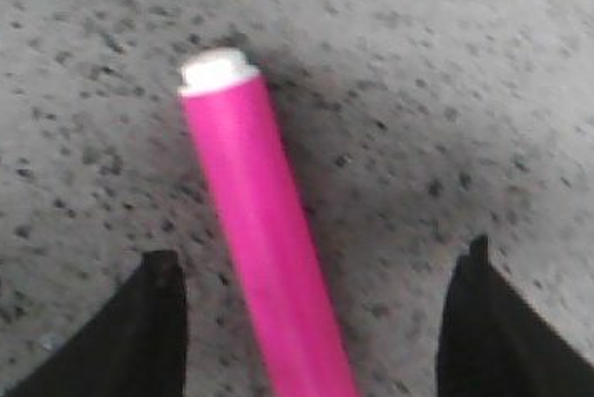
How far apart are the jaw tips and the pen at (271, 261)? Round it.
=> 4 centimetres
